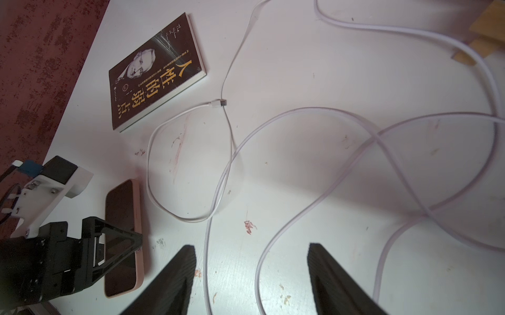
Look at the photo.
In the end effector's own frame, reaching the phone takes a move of 17 centimetres left, 16 centimetres down and 8 centimetres forward.
